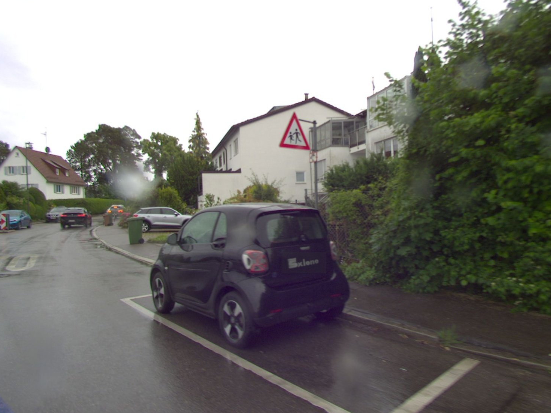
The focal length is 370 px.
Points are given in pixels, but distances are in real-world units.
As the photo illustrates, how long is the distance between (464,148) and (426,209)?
107cm

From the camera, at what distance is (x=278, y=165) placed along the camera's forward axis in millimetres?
29961

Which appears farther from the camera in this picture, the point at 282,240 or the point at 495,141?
the point at 495,141

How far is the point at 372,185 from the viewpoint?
855cm

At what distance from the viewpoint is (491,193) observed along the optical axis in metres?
4.85

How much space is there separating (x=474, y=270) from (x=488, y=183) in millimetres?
1230

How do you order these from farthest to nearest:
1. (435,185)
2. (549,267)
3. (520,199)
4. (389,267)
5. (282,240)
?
(389,267), (435,185), (520,199), (549,267), (282,240)

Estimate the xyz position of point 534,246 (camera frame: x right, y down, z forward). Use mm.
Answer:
(3450, 516, 4931)

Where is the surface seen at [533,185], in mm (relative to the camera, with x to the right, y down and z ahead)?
(3259, -263, 4664)

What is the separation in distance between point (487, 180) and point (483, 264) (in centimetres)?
122

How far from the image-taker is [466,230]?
216 inches

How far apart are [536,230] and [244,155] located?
2565 centimetres

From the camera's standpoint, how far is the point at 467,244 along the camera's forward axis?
5.36 meters

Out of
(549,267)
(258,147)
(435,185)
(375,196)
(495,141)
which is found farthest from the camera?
(258,147)

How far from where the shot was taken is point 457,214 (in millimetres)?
5862

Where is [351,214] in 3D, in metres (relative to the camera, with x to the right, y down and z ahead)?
(1.55, 0.15, 7.54)

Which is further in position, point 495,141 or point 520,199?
point 495,141

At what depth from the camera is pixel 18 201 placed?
3787 centimetres

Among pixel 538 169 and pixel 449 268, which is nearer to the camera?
pixel 538 169

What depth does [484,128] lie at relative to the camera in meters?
5.04

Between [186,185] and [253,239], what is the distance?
2945 centimetres

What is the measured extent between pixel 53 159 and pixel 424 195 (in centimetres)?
7215

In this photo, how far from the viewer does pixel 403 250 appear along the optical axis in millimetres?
5738
